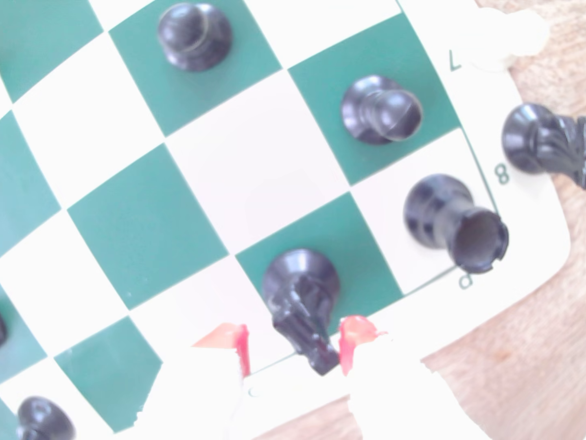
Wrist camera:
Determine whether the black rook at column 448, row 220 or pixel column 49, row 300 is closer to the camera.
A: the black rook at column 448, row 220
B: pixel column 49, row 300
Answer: A
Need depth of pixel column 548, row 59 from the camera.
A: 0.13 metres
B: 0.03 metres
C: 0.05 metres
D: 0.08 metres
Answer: A
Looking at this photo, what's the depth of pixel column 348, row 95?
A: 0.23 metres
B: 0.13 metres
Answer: B
